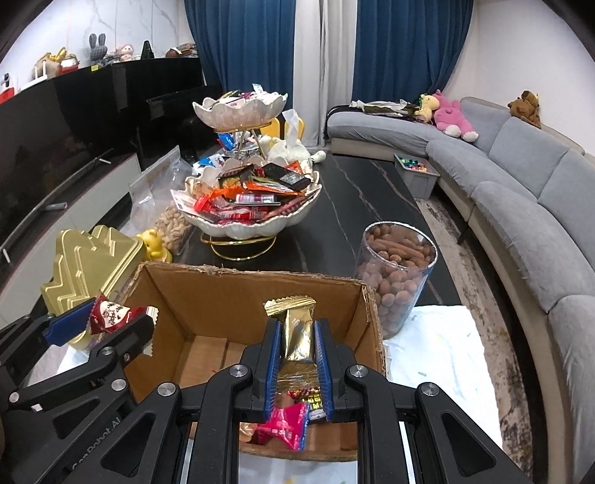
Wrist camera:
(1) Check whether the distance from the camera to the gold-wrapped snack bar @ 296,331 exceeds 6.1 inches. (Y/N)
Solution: N
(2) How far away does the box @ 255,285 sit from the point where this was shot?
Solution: 8.6 inches
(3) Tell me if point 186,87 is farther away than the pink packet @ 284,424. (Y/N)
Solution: Y
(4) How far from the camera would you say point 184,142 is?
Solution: 66.5 inches
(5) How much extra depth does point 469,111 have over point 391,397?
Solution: 61.1 inches
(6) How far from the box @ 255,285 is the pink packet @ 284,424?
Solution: 5.9 inches
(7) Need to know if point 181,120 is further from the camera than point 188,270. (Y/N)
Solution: Y
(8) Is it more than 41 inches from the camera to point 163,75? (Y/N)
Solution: Y
